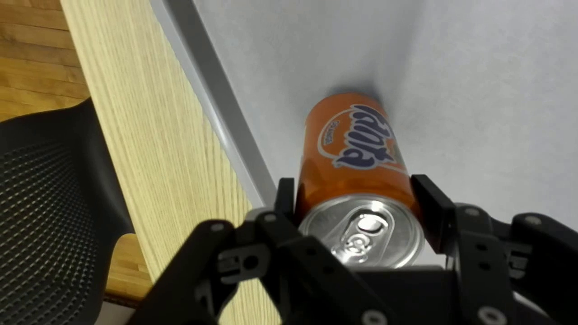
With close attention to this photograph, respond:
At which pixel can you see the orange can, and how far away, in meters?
(354, 140), 0.157 meters

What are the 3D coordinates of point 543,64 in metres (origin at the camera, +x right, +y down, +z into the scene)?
(0.148, -0.055, 0.193)

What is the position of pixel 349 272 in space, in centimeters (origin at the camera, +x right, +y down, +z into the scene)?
(1.4, 2.9, 8.3)

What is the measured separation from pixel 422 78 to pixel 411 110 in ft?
0.073

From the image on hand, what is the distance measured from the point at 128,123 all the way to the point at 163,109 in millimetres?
39

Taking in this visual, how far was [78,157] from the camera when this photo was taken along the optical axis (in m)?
0.617

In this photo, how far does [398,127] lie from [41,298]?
0.667 meters

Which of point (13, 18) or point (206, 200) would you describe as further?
point (13, 18)

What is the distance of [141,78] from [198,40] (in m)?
0.066

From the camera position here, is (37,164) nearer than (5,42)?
Yes

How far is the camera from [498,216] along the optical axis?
0.835ft

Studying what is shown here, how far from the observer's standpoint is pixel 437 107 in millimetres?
218

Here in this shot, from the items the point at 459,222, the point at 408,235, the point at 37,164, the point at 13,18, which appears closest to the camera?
the point at 459,222

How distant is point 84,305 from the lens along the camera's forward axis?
640mm

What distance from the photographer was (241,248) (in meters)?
0.110

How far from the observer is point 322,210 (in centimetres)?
13.3

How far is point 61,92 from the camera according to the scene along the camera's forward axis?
3.982 ft

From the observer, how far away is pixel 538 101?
0.672ft
